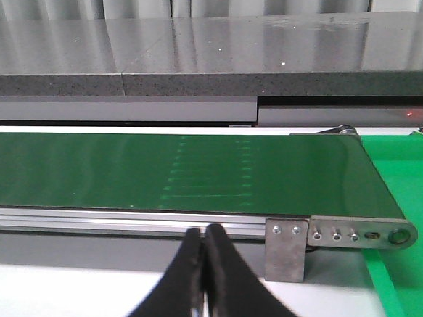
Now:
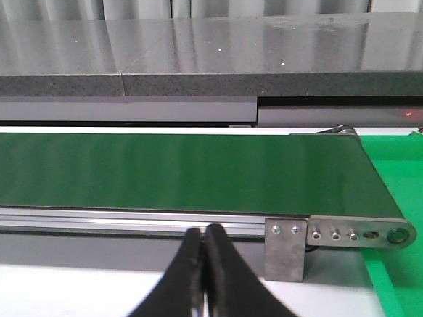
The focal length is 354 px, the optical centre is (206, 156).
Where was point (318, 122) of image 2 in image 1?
[320, 122]
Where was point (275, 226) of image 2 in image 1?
[275, 227]
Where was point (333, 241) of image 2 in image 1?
[334, 241]
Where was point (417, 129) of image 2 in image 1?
[418, 129]
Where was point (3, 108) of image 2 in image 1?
[3, 108]
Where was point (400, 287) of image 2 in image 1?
[401, 288]
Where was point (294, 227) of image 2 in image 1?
[295, 227]
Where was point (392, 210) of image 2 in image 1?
[393, 211]
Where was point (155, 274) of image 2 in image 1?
[155, 274]
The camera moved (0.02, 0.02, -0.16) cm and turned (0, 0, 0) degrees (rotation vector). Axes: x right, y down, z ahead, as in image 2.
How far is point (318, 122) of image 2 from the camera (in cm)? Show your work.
Same point in image 1: (320, 122)
Lens distortion: small
Without the rotation = (320, 122) rotated by (0, 0, 0) degrees = (320, 122)
Shift in x = 320 − 318 = 2 px, too small to triangulate
Depth by eye ≈ 57.4 cm
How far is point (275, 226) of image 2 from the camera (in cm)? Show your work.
Same point in image 1: (275, 227)
Lens distortion: small
Without the rotation = (275, 227) rotated by (0, 0, 0) degrees = (275, 227)
Shift in y = 227 − 226 = 1 px, too small to triangulate
Depth by eye ≈ 28.9 cm
